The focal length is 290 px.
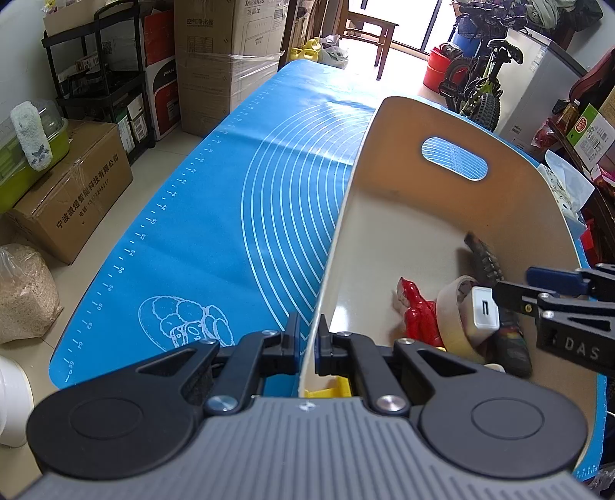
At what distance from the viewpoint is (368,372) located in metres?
0.071

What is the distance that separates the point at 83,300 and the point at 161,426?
0.768ft

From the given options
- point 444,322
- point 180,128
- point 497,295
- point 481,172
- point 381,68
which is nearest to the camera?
point 497,295

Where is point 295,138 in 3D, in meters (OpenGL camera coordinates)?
(-0.018, 0.154, -0.371)

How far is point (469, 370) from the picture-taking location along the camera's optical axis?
0.065 metres

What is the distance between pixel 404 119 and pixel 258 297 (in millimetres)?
224

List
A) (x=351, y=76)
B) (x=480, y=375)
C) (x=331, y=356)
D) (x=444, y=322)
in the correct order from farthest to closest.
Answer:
(x=351, y=76)
(x=444, y=322)
(x=331, y=356)
(x=480, y=375)

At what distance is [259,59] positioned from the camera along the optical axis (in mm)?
887

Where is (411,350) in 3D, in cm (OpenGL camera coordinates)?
(3.2, -3.1, -8.0)

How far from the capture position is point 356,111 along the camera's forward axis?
1.466 ft

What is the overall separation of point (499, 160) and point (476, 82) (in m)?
0.940

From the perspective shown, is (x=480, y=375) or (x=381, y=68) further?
(x=381, y=68)

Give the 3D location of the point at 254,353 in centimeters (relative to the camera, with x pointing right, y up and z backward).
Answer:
(-1.6, -3.1, -8.3)

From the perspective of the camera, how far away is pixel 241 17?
0.647 meters

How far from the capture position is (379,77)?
172.6cm

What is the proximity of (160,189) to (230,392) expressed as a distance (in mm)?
288

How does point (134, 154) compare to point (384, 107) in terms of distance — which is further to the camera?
point (134, 154)

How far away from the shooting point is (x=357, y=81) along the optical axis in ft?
1.750

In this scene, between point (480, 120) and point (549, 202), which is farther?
point (480, 120)

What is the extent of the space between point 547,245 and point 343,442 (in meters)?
0.279

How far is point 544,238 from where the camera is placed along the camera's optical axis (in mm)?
212

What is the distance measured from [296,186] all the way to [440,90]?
102.9 centimetres

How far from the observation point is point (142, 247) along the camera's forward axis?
0.802ft
